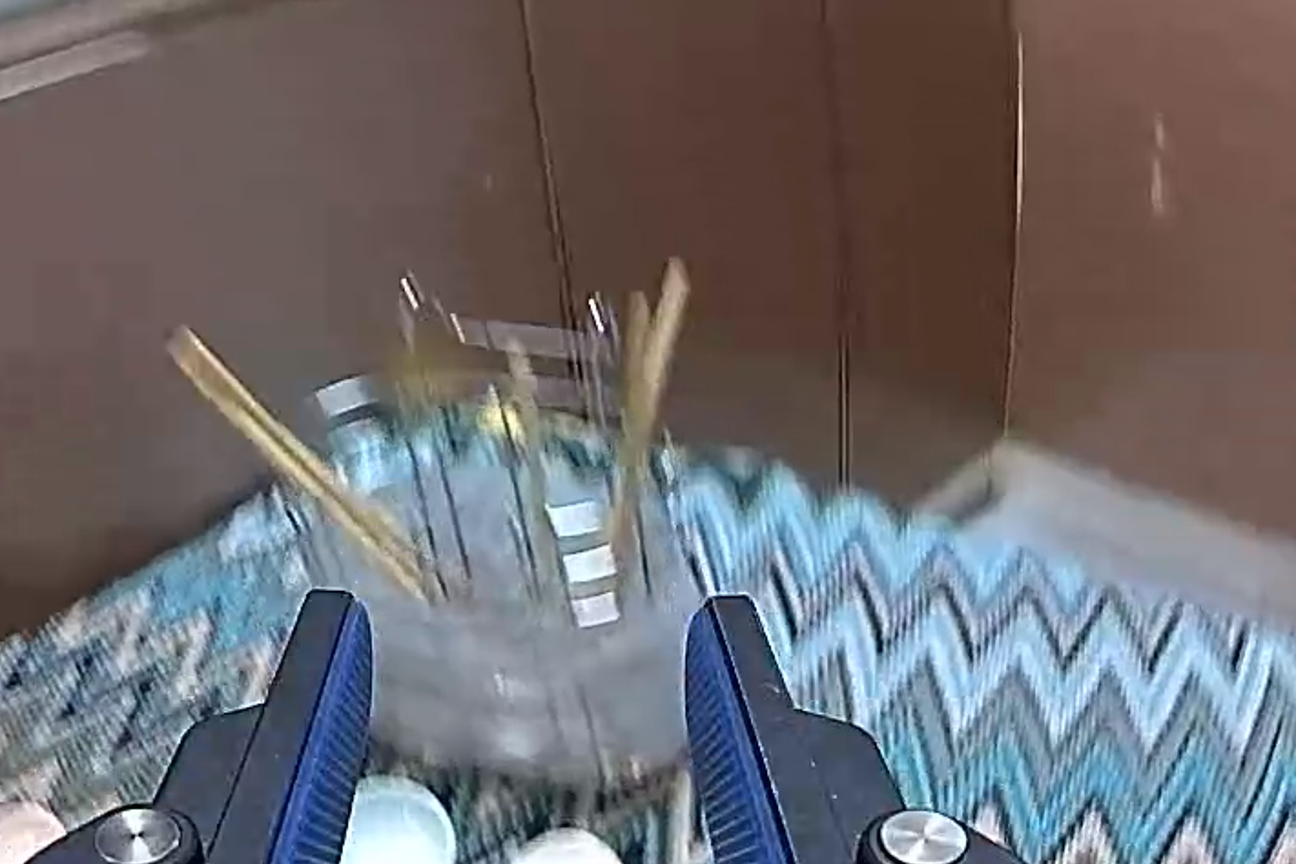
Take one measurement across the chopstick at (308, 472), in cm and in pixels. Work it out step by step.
True span ≈ 12.4 cm
Edge pixels: (170, 340), (423, 582)
Apparent span = √((423 − 170)² + (582 − 340)²) = 350 px
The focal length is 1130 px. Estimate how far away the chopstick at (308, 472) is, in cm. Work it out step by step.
Depth = focal length × true span ÷ apparent span = 1130 × 12.4 ÷ 350 = 40.0 cm
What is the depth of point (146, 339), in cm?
56.1
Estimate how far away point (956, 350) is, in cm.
109.2
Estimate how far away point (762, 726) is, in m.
0.097
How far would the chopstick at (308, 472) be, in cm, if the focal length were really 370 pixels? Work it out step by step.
Depth = focal length × true span ÷ apparent span = 370 × 12.4 ÷ 350 = 13.1 cm
